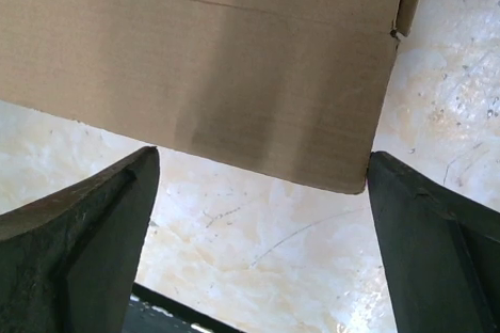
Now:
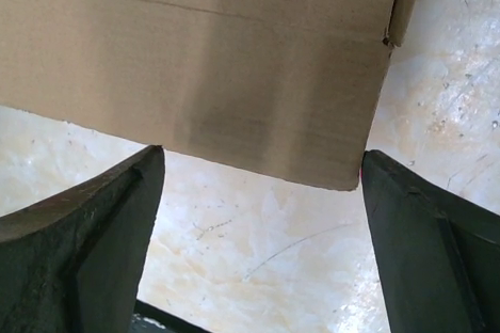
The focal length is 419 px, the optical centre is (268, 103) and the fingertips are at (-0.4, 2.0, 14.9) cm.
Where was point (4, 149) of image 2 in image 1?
[22, 140]
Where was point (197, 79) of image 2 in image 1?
[211, 73]
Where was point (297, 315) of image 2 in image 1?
[302, 301]
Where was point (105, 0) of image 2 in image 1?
out of view
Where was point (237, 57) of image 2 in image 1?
[251, 50]
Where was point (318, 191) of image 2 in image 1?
[324, 191]
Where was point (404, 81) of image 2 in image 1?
[405, 72]
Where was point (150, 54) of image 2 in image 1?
[167, 49]
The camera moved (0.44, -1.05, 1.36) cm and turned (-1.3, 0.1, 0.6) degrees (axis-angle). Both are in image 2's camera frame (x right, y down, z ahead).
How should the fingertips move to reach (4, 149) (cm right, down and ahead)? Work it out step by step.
In image 1: (22, 140)
Lens distortion: small
With the camera's turn undone = (22, 140) rotated by (1.3, -0.1, -0.6) degrees = (22, 133)
Disparity in x = 22 - 4 = 18 px
Pixels from centre = 22 - 268 = -246 px
Depth = (focal length * move right - pixels from centre * move ahead) / disparity = (419 * 0.44 - (-246) * 1.36) / 18 = (184.36 - (-334.56)) / 18 = 518.92 / 18 = 28.8 cm
Right of the camera ≈ -18.4 cm
Down from the camera ≈ 3.2 cm
From the fingertips = (right, down, depth) - fingertips = (-18.4, 3.2, 28.8) - (-0.4, 2.0, 14.9) = (-18.0, 1.2, 13.9) cm
If I closed now, would that point be between the fingertips? no
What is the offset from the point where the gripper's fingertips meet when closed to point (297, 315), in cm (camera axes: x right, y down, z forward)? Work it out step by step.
In image 1: (302, 301)
Lens distortion: small
With the camera's turn undone = (302, 301) rotated by (1.3, -0.1, -0.6) degrees = (303, 289)
Disparity in y = 289 - 315 = -26 px
Pixels from centre = 289 - 103 = 186 px
Depth = (focal length * move down - pixels from centre * move ahead) / disparity = (419 * (-1.05) - 186 * 1.36) / (-26) = (-439.95 - 252.96) / (-26) = -692.91 / (-26) = 26.7 cm
Right of the camera = (x - centre x) * depth / focal length = (297 - 268) * 26.7 / 419 = 1.8 cm
Down from the camera = (y - centre y) * depth / focal length = (315 - 103) * 26.7 / 419 = 13.5 cm
From the fingertips = (right, down, depth) - fingertips = (1.8, 13.5, 26.7) - (-0.4, 2.0, 14.9) = (2.2, 11.5, 11.8) cm
If I closed now, would that point be between the fingertips? no
